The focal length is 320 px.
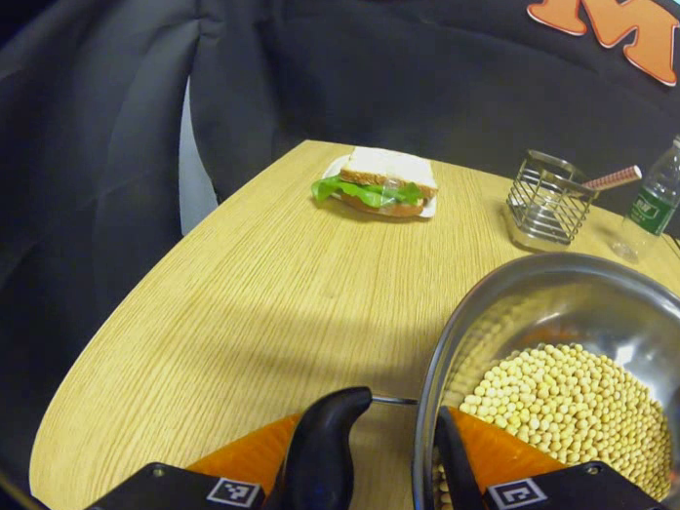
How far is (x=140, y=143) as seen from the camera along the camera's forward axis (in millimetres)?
457

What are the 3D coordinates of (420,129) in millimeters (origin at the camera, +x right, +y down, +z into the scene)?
(135, -253, 489)

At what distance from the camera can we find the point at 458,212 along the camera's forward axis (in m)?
0.350

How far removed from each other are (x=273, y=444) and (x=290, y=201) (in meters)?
0.284

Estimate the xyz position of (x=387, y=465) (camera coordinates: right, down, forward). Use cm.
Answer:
(2.1, 12.4, 12.4)

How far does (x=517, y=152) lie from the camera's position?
45.7 centimetres

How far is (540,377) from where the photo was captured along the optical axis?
0.154 metres

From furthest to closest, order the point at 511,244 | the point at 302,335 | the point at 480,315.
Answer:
the point at 511,244 → the point at 302,335 → the point at 480,315

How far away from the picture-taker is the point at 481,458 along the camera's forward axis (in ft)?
0.249

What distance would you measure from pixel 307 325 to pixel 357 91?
0.465 metres

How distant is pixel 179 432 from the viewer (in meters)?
0.127

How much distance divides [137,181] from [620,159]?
0.926m

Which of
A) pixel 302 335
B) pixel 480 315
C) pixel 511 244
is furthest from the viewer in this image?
pixel 511 244

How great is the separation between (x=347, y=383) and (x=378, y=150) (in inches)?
12.16

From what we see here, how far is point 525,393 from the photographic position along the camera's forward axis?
0.480ft

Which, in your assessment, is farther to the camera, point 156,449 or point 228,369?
point 228,369

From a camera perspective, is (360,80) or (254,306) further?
(360,80)

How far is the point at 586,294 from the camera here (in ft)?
0.533

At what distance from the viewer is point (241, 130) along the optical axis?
0.538 meters

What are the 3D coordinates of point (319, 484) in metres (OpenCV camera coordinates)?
(-0.009, 0.082, 0.073)

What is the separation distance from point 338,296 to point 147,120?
1.756 ft

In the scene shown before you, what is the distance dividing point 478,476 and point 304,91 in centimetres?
60.9

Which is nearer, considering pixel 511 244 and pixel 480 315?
pixel 480 315
